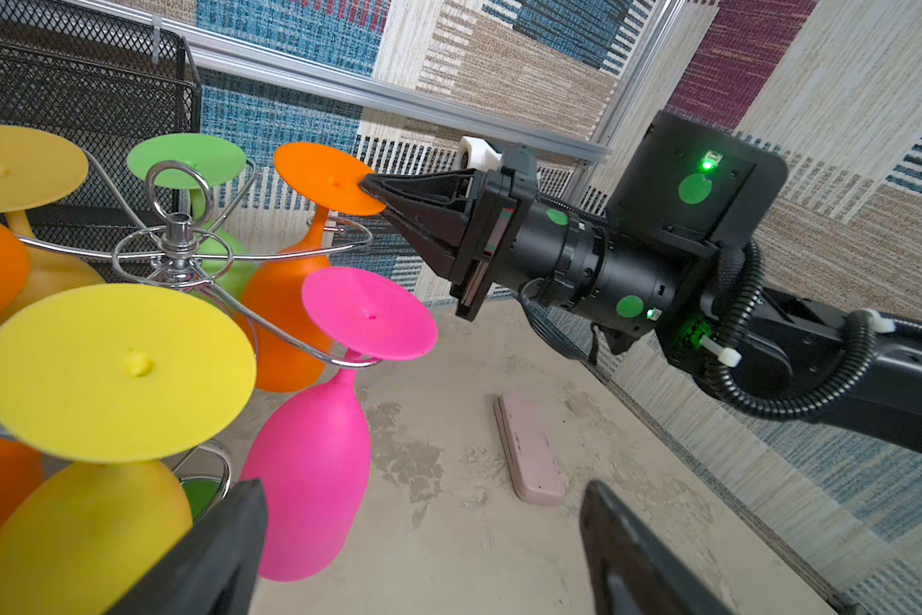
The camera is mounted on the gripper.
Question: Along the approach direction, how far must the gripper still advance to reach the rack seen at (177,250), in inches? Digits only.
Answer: 5

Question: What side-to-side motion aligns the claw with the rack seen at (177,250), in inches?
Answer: 5 to the left

